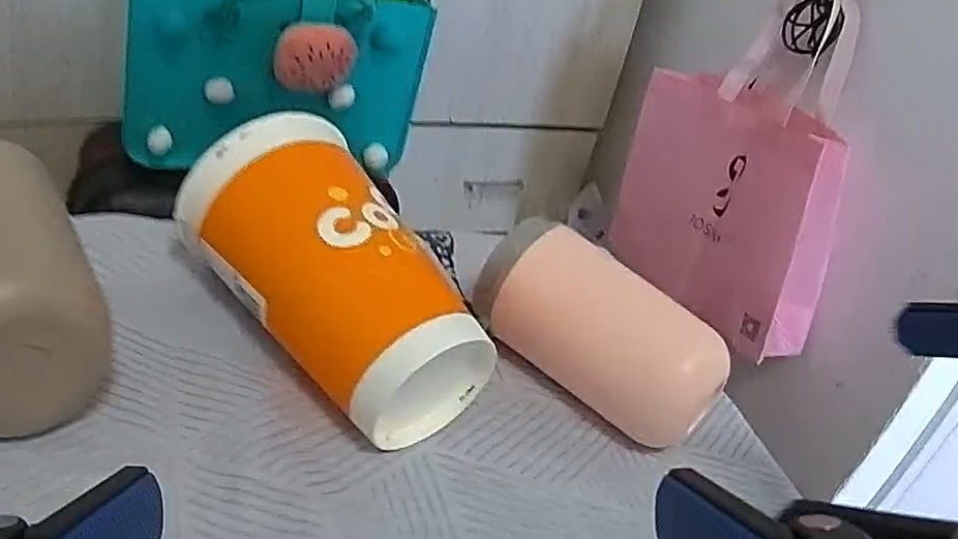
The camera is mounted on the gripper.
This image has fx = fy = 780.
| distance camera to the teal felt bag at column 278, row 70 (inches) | 26.2 |
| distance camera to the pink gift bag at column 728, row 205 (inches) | 32.2 |
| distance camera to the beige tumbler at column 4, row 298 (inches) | 8.6 |
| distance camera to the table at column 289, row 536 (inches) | 9.7 |
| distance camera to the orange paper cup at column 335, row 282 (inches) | 11.0 |
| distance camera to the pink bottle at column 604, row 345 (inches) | 12.4 |
